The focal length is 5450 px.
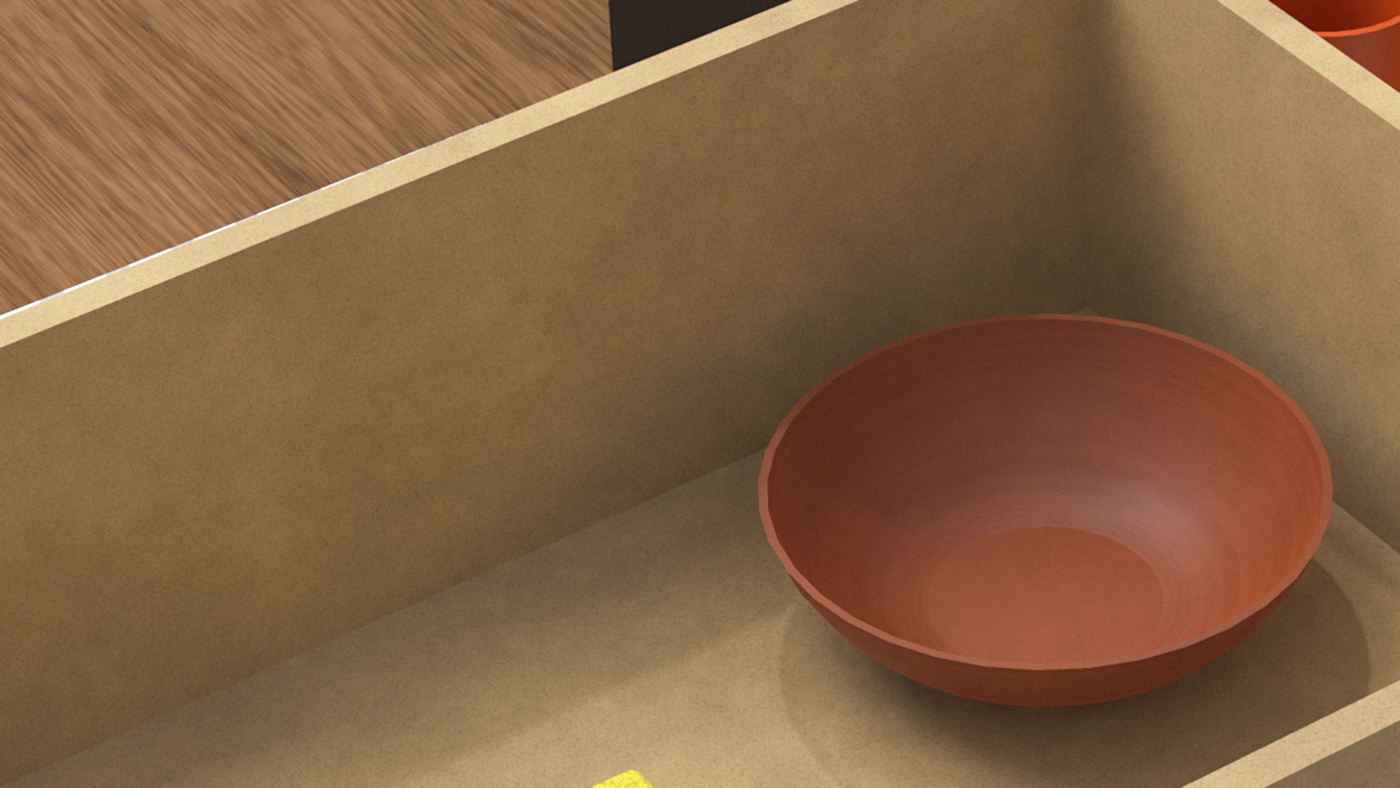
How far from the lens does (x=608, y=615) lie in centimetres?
181.5

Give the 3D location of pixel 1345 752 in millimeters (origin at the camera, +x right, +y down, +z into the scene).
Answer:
(177, 98, 1495)

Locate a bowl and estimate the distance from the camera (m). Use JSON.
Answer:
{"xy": [1045, 505], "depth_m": 1.842}

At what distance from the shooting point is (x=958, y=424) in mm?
1848

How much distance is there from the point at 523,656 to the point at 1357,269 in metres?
0.30

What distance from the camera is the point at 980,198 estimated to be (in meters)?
1.88

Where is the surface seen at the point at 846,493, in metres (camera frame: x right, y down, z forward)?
(0.049, 0.033, 1.822)

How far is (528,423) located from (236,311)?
137mm

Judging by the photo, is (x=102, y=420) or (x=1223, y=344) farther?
(x=1223, y=344)

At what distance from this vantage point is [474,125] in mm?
3427

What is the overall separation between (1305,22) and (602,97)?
336mm

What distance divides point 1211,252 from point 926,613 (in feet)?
0.54

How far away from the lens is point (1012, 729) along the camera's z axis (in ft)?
5.77

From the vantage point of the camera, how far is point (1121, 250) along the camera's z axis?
6.251 feet

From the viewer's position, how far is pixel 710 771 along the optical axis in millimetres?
1750

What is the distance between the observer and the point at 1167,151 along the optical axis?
1.85m
